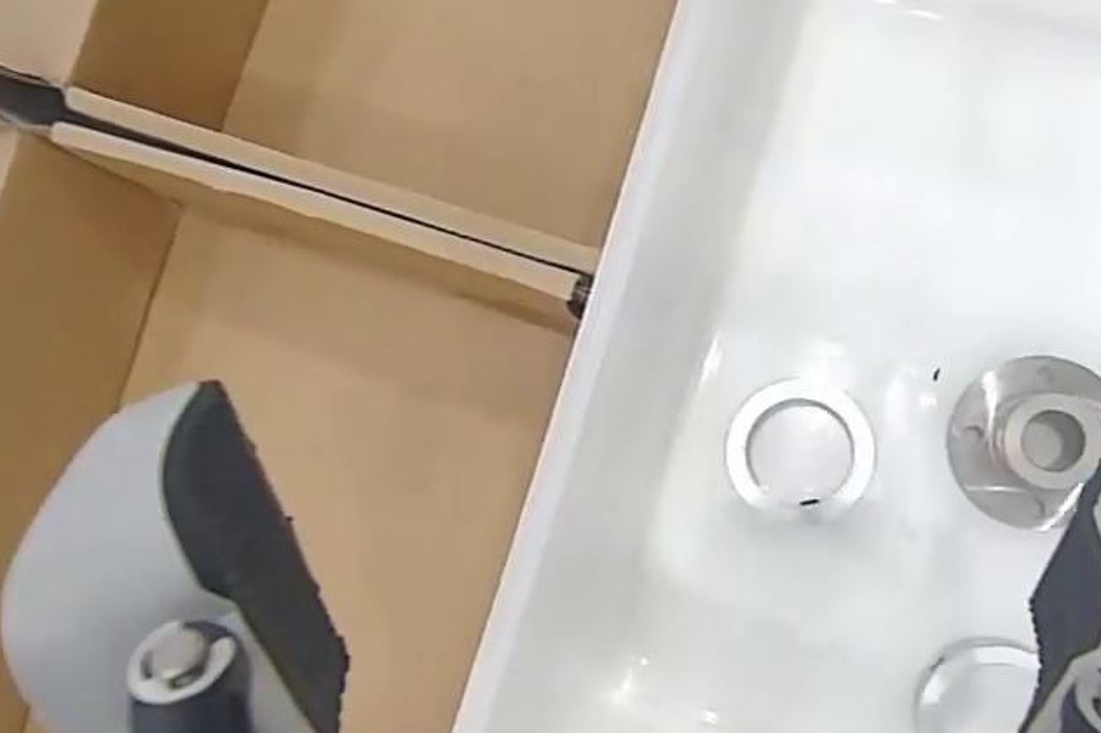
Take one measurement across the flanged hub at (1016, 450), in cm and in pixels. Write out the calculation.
True size ≈ 5.6 cm
Edges: (966, 496), (1098, 377)
Size in the image = √((1098 − 966)² + (496 − 377)²) = 178 px
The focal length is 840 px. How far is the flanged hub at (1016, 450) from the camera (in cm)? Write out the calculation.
Distance = focal length × true size ÷ size in the image = 840 × 5.6 ÷ 178 = 26.4 cm
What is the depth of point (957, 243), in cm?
28.6
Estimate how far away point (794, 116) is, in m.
0.299
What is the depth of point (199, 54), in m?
0.325
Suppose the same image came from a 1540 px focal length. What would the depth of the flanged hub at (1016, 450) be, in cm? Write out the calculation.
Distance = focal length × true size ÷ size in the image = 1540 × 5.6 ÷ 178 = 48.4 cm
